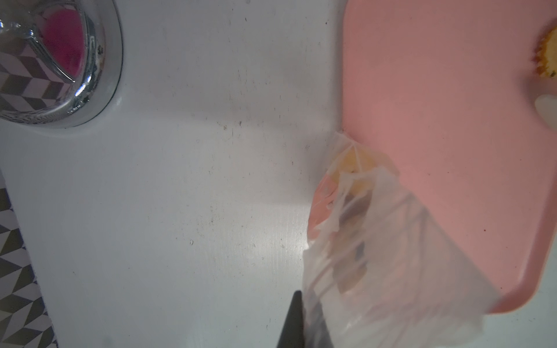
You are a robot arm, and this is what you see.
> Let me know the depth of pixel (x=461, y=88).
17.4 centimetres
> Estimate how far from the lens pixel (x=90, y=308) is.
23.8 centimetres
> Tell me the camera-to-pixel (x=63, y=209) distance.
21.0 centimetres
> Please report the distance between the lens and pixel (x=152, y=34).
17.2 centimetres
